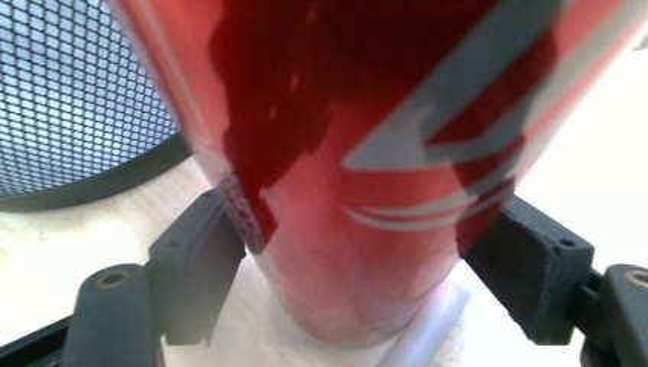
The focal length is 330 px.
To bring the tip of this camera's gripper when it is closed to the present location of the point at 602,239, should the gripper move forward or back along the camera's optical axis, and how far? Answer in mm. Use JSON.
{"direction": "forward", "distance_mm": 20}

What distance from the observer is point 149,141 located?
0.483 feet

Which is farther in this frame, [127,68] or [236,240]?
[127,68]

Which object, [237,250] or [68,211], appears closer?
[237,250]

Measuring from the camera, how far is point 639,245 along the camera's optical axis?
130 mm

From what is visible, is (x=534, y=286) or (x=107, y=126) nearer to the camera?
(x=534, y=286)

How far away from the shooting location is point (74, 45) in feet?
0.365

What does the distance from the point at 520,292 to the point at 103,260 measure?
0.492ft

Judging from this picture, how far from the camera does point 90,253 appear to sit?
139 mm

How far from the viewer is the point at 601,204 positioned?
14.0 cm

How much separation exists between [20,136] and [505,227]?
0.164 metres

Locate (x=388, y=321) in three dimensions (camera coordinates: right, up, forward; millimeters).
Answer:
(19, -40, 96)

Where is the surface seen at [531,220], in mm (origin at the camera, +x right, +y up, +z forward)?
(47, -8, 74)

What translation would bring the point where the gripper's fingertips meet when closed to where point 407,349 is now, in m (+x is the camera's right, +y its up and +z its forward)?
(0.020, -0.048, 0.001)

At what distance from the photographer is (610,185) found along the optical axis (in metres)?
0.145

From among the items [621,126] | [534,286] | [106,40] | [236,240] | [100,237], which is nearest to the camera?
[534,286]

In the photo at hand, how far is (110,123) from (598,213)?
0.205 metres

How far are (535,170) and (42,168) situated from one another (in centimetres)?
21.2

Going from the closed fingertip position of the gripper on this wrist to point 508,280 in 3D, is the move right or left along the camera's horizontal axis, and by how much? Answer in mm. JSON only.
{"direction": "right", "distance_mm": 35}

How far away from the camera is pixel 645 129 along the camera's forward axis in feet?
0.532

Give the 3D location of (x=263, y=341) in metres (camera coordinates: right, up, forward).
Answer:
(-0.021, -0.056, 0.117)

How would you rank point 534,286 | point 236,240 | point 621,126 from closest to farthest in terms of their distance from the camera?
point 534,286 → point 236,240 → point 621,126

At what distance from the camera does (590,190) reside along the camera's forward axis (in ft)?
0.474

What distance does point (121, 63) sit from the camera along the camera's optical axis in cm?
12.3

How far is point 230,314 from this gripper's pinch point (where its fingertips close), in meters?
0.060

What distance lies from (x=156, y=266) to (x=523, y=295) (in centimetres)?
7.8

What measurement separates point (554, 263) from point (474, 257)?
0.027 meters
